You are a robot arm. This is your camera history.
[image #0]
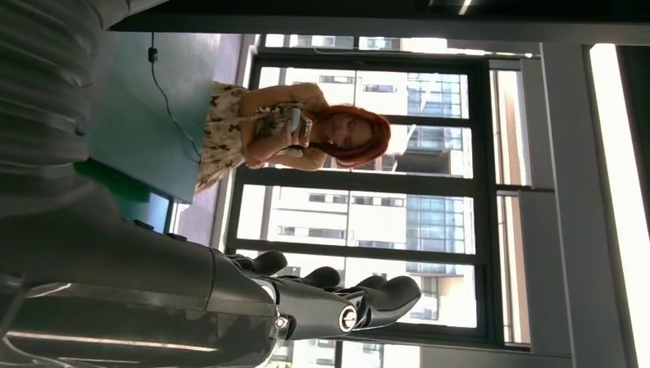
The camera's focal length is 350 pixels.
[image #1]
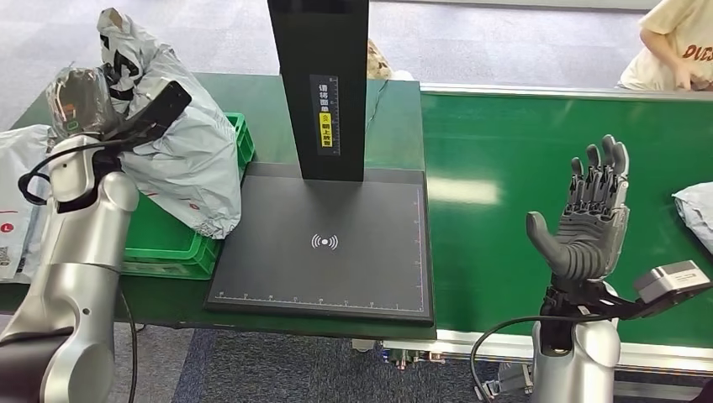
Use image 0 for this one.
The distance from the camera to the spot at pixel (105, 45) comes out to fifty-one centimetres.
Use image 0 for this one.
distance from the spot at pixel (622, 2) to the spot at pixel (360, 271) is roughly two hundred sixty-three centimetres
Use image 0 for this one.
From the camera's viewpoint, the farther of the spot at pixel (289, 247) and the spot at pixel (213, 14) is the spot at pixel (289, 247).
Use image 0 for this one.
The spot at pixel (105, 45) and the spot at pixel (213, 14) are seventeen centimetres apart.
